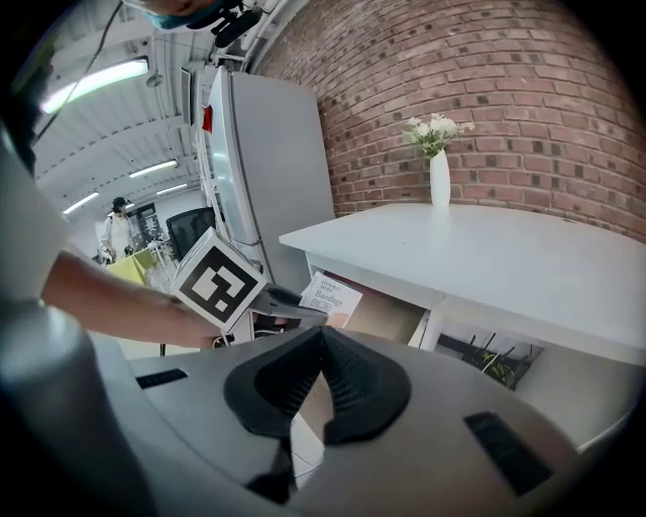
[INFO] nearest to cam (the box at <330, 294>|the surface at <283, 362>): the surface at <283, 362>
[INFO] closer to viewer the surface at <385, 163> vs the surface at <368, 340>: the surface at <368, 340>
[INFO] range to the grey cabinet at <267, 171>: 613 millimeters
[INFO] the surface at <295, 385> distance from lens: 70 millimeters
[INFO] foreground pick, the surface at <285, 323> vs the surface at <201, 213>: the surface at <285, 323>
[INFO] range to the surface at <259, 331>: 164 millimeters
